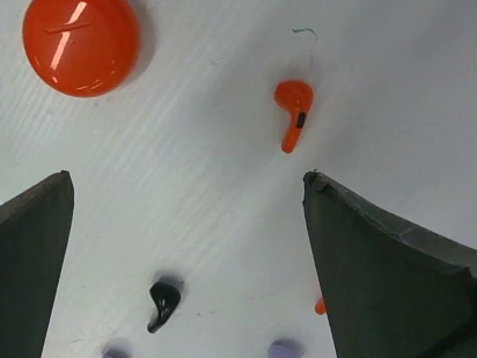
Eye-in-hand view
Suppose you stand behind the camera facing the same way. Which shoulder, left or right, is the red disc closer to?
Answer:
left
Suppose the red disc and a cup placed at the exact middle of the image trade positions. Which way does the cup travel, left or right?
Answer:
left
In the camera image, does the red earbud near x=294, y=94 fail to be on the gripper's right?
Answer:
no
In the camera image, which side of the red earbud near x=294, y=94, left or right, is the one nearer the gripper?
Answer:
left
